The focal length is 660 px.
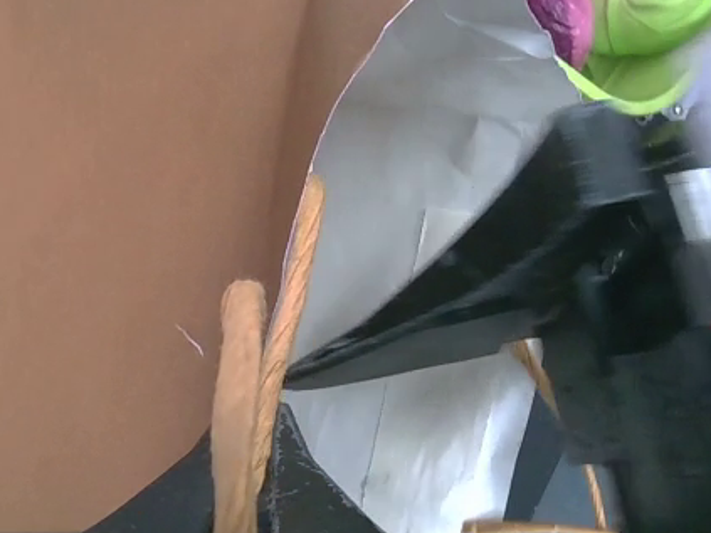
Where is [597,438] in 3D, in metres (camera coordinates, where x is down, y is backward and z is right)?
(0.040, -0.154, 0.056)

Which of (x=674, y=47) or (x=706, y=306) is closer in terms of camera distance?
(x=706, y=306)

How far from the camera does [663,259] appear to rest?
12.6 centimetres

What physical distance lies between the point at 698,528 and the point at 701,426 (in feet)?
0.063

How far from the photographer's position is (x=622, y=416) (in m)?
0.141

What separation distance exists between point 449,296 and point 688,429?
0.057 meters

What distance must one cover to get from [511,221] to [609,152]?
0.97 inches

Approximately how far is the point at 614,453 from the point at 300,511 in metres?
0.091

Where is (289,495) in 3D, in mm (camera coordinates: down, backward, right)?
(31, -87, -9)

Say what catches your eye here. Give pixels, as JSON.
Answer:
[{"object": "twisted rope handle", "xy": [246, 397]}, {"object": "brown paper bag", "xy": [68, 195]}]

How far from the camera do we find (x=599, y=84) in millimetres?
482

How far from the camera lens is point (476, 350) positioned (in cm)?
19.2

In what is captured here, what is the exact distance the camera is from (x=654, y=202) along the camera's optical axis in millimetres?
121

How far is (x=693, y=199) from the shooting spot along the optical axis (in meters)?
0.119

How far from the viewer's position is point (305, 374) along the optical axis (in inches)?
7.48

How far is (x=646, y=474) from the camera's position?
132mm

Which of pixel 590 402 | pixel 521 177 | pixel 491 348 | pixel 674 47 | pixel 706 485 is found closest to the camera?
pixel 706 485

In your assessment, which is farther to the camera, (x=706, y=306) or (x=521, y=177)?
(x=521, y=177)
